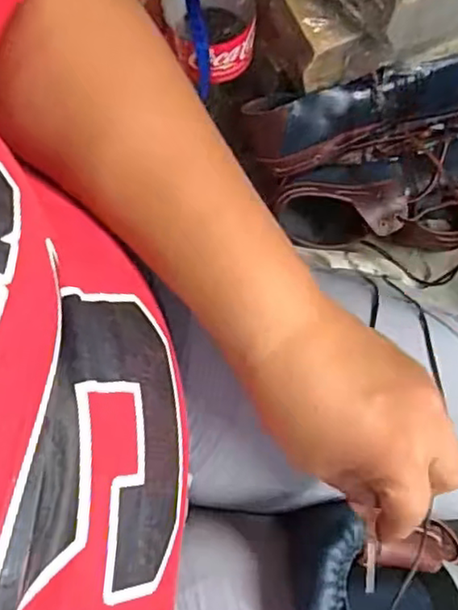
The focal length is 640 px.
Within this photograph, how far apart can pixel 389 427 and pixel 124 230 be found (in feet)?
0.464

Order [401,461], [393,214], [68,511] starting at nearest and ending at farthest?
[68,511] < [401,461] < [393,214]

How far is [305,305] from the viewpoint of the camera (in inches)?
11.09

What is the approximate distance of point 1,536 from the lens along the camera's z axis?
163mm

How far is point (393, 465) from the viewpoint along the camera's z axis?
0.264m

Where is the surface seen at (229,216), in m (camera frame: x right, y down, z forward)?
(0.001, -0.037, 0.264)

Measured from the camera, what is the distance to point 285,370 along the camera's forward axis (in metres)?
0.270

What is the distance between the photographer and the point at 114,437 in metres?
0.231

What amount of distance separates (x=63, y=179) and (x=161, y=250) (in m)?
0.052

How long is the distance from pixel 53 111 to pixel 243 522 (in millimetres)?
263

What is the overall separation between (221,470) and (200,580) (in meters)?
0.058

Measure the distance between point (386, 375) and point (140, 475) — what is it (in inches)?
4.49

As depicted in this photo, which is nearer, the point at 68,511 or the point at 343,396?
the point at 68,511

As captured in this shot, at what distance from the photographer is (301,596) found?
0.340 metres

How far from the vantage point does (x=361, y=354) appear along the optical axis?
0.923ft

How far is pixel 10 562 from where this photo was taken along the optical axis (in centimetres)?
16.7

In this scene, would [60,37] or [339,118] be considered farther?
[339,118]

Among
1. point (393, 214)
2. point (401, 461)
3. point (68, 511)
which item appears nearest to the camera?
point (68, 511)

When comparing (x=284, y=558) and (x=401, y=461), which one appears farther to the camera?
(x=284, y=558)

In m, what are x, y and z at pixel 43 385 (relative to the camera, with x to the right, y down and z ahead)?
(-0.048, 0.021, 0.170)

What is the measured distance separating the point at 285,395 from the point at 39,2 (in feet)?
0.635

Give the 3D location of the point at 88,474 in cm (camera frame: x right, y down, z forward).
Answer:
(-4.7, 5.7, 21.8)

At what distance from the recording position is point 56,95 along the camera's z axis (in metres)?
0.266
